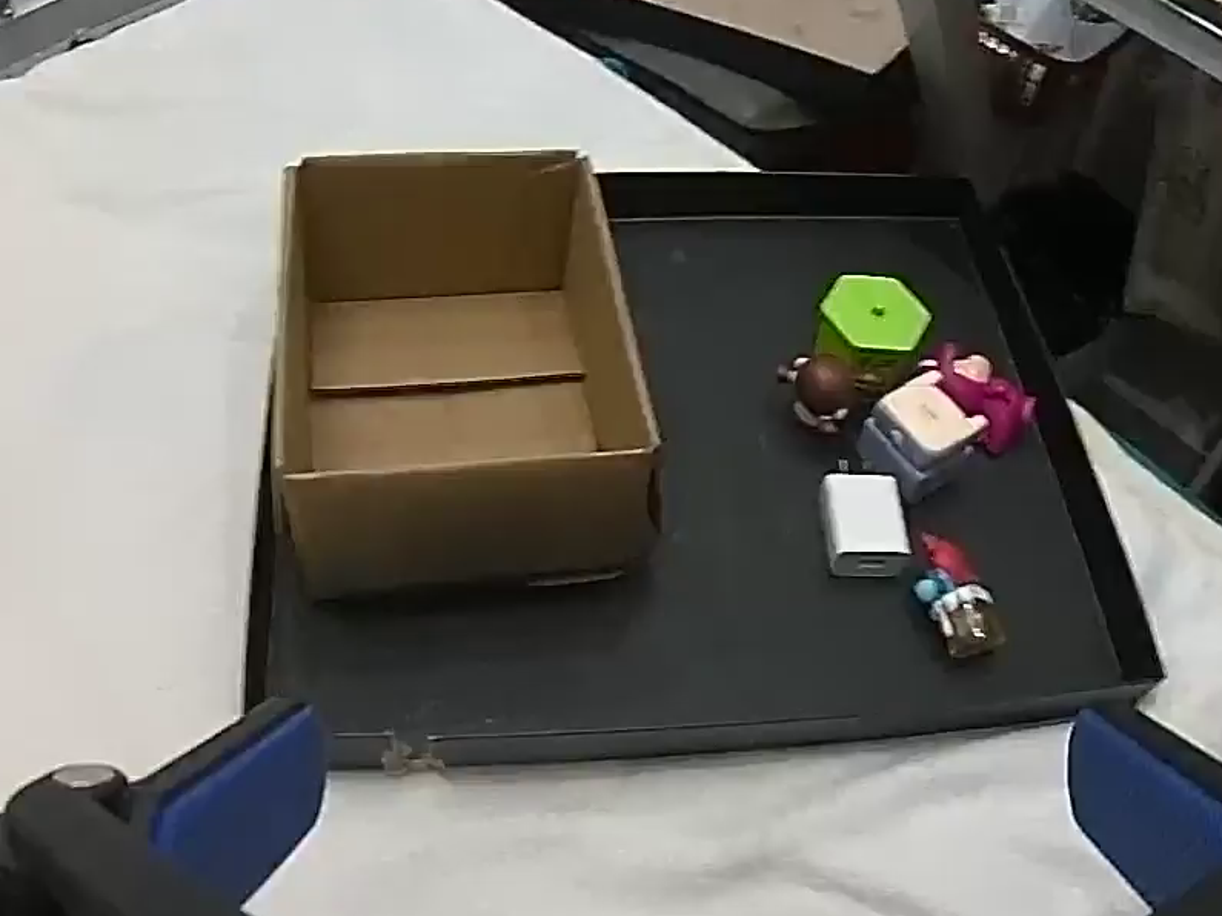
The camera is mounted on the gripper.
width across the green house-shaped block at x=870, y=323 (cm)	6
depth at the black tray at x=733, y=643 (cm)	50
the green house-shaped block at x=870, y=323 depth from viewpoint (cm)	57
